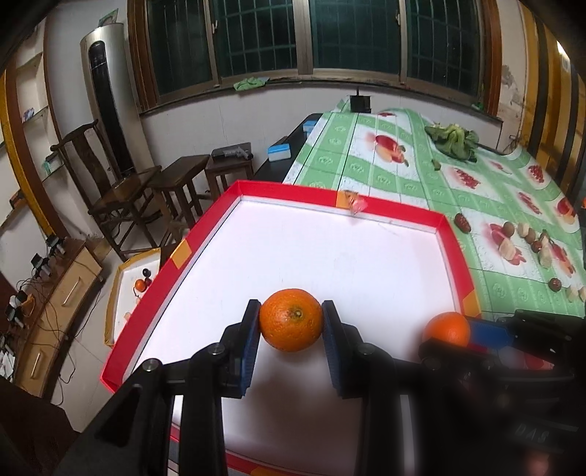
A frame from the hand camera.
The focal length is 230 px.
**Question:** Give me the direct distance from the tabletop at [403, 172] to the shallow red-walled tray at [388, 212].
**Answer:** about 171 mm

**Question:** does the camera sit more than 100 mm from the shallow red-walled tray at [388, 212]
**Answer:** yes

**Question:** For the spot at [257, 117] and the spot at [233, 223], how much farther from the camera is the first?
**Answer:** about 1036 mm

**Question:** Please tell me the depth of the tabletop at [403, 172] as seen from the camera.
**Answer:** about 352 mm

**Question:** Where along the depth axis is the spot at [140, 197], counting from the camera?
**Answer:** about 1113 mm

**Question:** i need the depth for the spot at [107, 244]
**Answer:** about 1344 mm

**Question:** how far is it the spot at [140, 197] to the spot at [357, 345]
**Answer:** about 1428 mm

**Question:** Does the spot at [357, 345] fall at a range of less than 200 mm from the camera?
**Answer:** yes

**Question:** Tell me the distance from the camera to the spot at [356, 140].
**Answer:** about 372 mm

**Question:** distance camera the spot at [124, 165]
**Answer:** about 1232 mm

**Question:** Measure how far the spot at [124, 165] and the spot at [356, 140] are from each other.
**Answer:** about 1629 mm

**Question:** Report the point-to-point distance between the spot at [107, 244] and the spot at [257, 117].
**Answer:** about 1473 mm

